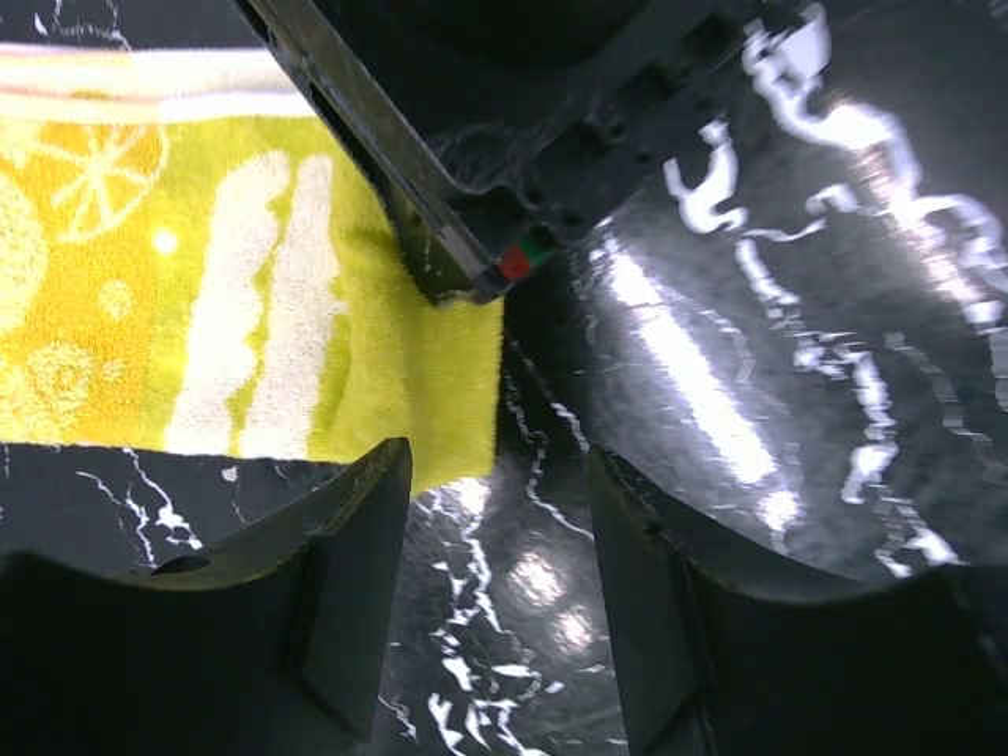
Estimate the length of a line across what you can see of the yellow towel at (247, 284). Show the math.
Physical span ~ 12.5 cm
Edge pixels: (245, 455), (252, 51)
Span in the image = sqrt((252 - 245)**2 + (455 - 51)**2) = 404 px
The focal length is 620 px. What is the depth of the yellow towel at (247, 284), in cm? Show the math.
Depth = focal length * physical span / span in the image = 620 * 12.5 / 404 = 19.2 cm
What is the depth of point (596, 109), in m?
0.096
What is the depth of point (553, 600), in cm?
21.9
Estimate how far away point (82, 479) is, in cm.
22.7
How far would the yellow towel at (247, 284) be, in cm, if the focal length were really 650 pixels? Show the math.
Depth = focal length * physical span / span in the image = 650 * 12.5 / 404 = 20.1 cm
